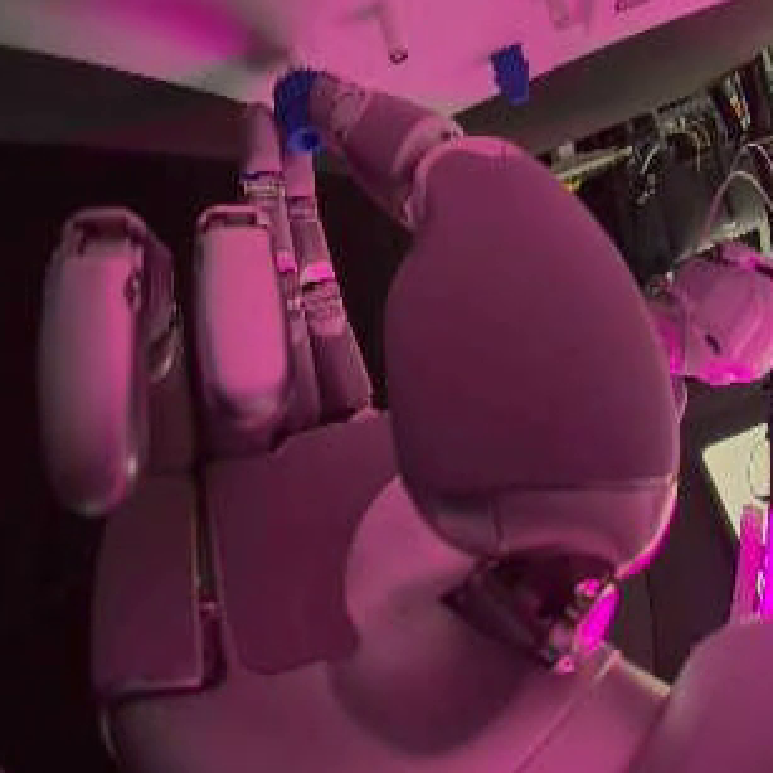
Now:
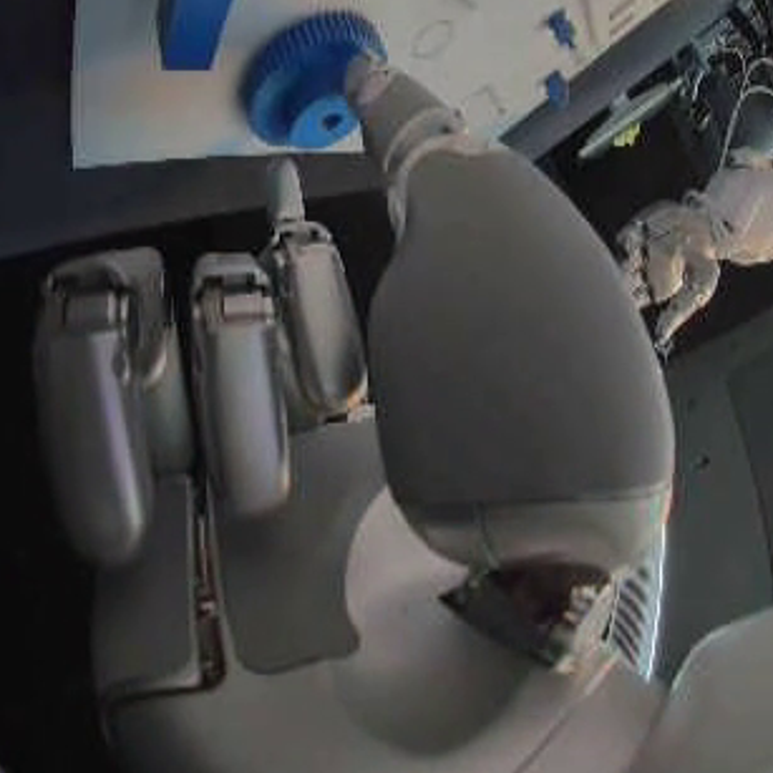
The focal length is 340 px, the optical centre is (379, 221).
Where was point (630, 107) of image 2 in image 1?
[574, 161]
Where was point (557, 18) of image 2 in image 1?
out of view
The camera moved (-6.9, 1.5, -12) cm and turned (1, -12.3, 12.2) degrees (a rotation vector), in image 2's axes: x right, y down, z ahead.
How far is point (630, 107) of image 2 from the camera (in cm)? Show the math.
Same point in image 1: (574, 161)
Lens distortion: too large to triangulate
Depth by eye ≈ 129.5 cm
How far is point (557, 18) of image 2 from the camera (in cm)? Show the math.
Same point in image 1: out of view, so can't triangulate
Depth by eye ≈ 18.2 cm
